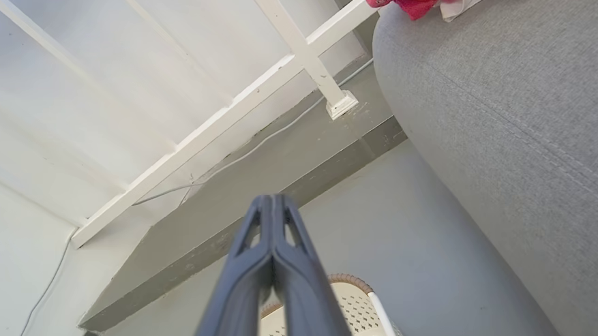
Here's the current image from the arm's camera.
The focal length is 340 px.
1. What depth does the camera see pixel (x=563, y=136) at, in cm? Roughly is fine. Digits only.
21
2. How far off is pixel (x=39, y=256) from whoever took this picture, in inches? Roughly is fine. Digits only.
34
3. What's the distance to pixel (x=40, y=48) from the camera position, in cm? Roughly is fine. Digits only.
83
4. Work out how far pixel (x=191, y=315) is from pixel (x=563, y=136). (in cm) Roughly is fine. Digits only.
81
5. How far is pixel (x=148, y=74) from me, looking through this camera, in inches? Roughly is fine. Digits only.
37
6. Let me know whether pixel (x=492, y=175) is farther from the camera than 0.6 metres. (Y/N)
N.
